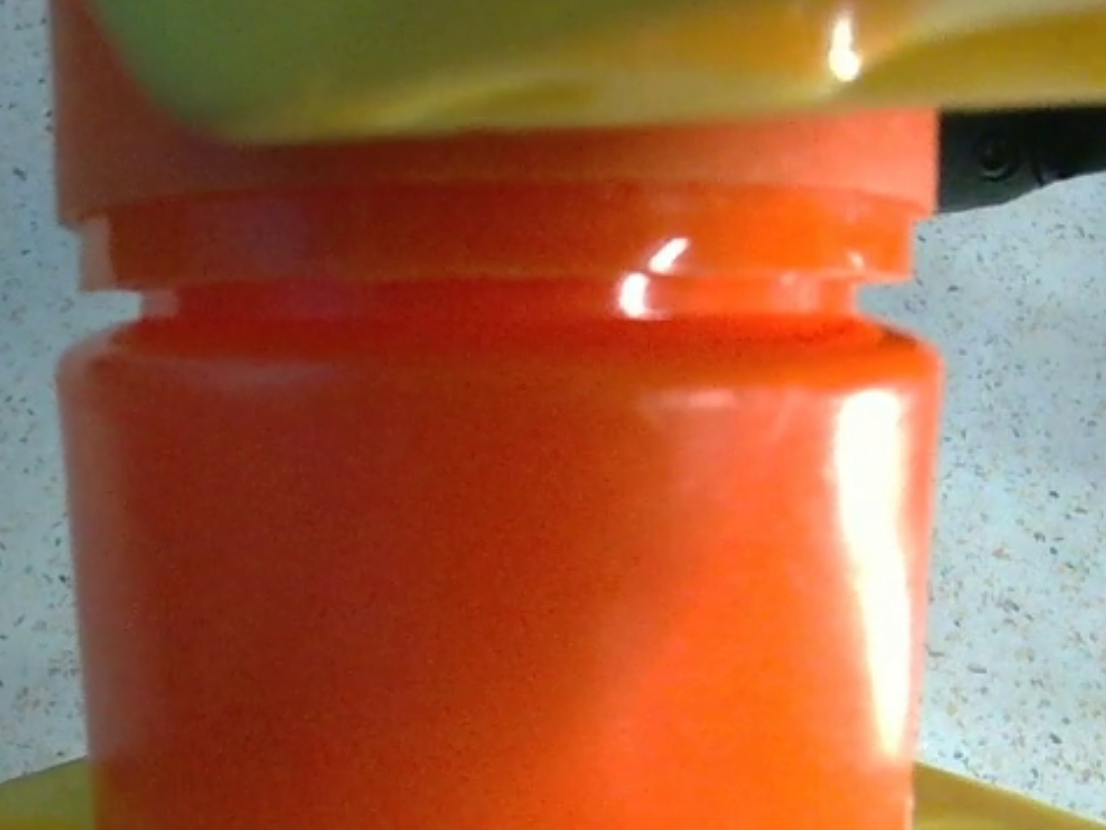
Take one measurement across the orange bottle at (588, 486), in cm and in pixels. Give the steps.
True span ~ 5.1 cm
Endpoints: (71, 486), (931, 486)
Span in pixels = 931 - 71 = 860 px
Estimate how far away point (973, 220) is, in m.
0.349
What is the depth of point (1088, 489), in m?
0.310
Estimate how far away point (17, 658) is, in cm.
23.8
